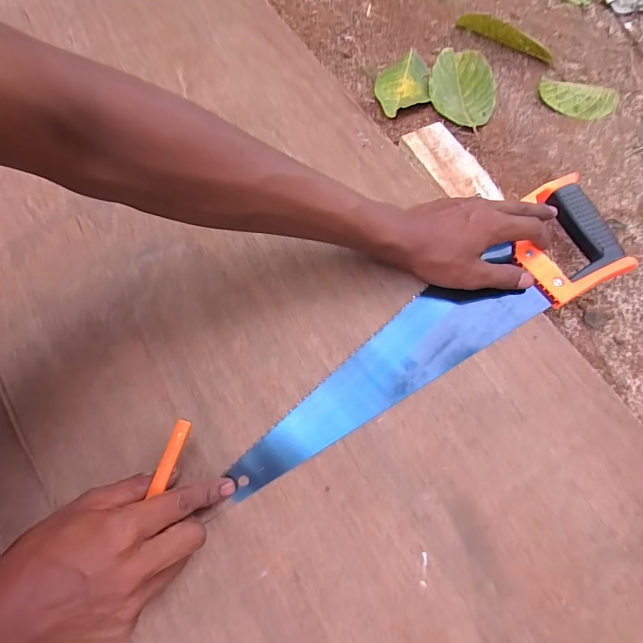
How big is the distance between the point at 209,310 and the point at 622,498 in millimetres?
379

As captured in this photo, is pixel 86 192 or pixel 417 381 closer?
pixel 86 192

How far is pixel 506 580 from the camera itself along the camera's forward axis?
0.292 m

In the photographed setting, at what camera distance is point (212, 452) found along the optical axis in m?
0.333

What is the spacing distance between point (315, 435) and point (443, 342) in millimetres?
141

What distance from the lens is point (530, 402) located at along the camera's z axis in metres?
0.342

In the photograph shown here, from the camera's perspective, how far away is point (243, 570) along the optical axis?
0.987 ft

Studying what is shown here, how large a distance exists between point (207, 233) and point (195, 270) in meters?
0.045

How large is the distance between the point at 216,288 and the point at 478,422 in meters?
0.265

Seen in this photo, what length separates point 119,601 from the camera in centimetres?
24.7

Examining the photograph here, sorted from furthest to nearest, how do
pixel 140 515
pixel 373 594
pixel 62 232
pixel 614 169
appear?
pixel 614 169, pixel 62 232, pixel 373 594, pixel 140 515

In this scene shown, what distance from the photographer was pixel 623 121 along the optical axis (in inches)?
22.19

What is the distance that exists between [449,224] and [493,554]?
0.880 feet

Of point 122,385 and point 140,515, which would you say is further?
point 122,385

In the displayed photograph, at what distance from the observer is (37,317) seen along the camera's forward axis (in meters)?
0.386

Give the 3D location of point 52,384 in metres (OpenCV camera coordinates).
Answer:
(-0.243, 0.057, 0.363)

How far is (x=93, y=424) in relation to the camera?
0.350 m

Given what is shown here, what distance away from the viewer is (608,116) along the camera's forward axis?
56.5 centimetres

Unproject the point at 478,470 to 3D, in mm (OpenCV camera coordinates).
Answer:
(126, 120, 320)

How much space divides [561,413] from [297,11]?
716mm

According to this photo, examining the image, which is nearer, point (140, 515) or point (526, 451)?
point (140, 515)

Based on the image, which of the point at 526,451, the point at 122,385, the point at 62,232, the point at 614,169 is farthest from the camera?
the point at 614,169

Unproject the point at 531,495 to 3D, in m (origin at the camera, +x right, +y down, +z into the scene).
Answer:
(0.165, 0.137, 0.311)
